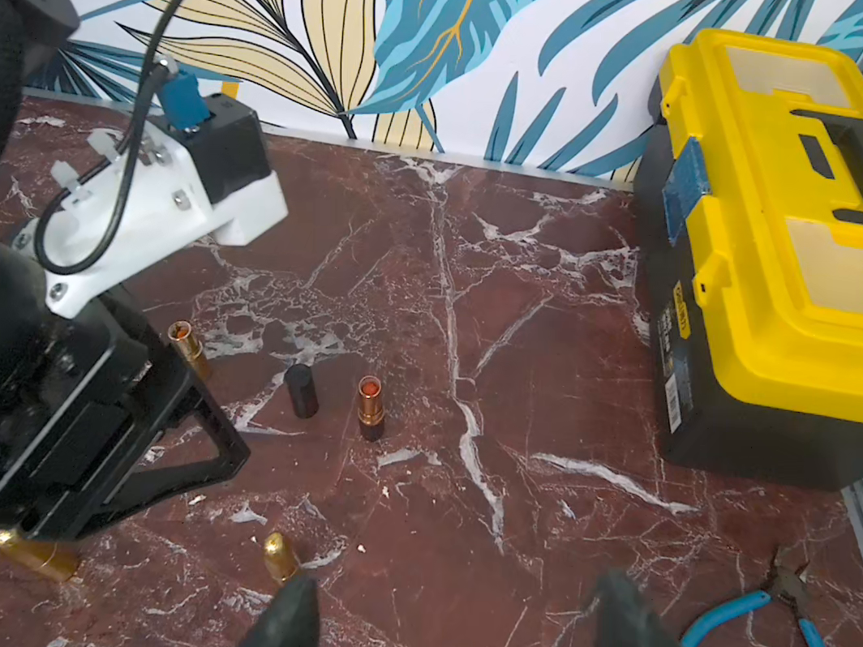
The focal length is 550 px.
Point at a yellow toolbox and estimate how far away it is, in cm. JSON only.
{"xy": [842, 354], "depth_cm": 30.7}
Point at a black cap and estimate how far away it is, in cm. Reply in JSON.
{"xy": [301, 382], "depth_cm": 40.7}
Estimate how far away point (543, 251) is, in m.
0.573
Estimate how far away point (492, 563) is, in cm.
38.8
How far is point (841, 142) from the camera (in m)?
0.423
